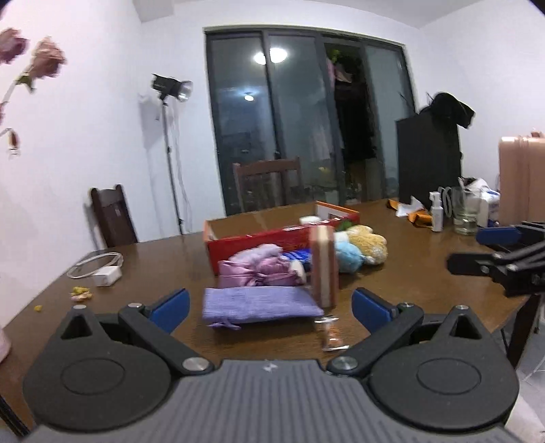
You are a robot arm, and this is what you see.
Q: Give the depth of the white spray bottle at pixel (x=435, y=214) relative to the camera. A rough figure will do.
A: Around 53 cm.
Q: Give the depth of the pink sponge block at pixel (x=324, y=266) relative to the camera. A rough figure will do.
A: Around 31 cm.
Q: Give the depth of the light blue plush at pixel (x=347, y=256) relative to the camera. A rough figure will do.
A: Around 38 cm.
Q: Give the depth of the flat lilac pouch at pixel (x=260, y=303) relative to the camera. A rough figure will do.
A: Around 29 cm.
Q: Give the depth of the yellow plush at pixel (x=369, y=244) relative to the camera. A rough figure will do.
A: Around 42 cm.
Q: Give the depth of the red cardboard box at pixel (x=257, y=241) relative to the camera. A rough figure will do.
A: Around 48 cm.
